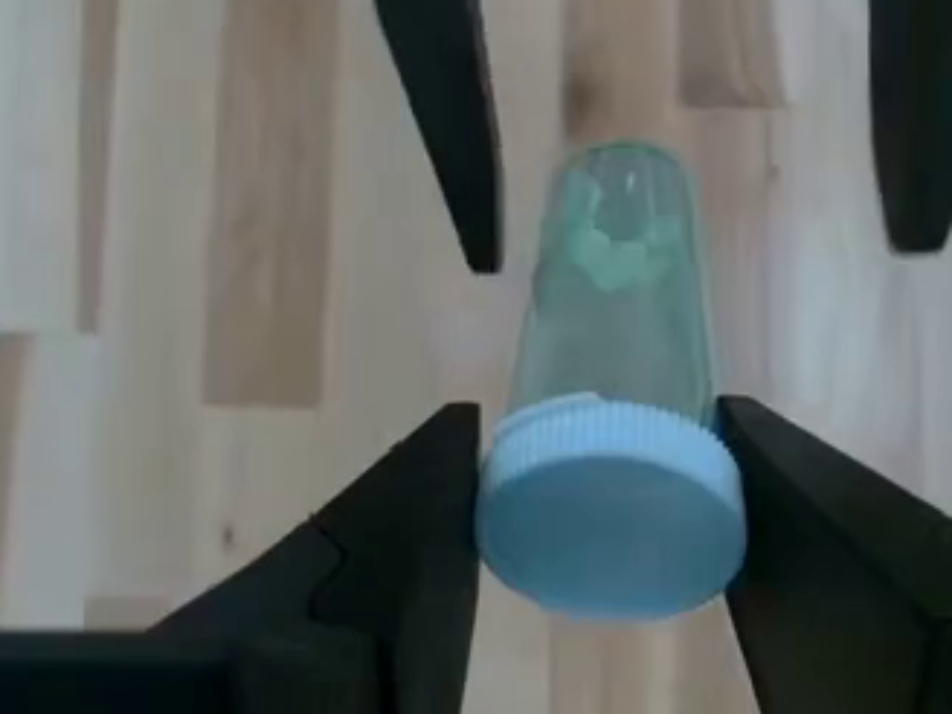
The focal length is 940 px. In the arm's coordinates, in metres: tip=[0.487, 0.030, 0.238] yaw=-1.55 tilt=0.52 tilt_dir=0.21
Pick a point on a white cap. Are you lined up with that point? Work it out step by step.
White cap: pixel (613, 497)
Where the gripper would land: (594, 440)
Error right in the image ≈ 0.002 m
Error up in the image ≈ -0.004 m
Image right, in the arm's axes = (cos(yaw), sin(yaw)) = (cos(-1.55), sin(-1.55)) = (0.021, -1.000)
Image up, in the arm's axes = (-sin(yaw), cos(yaw)) = (1.000, 0.021)
Move = error right × image right + error up × image up = 0.002 × (0.021, -1.000) + (-0.004) × (1.000, 0.021) = (-0.004, -0.002) m
Target = tip + move = (0.487, 0.030) + (-0.004, -0.002) = (0.483, 0.028) m
Distance to move = √((-0.004)² + (-0.002)²) = 0.004 m
Lined up (within 0.02 m)? 0.004 < 0.02, so yes
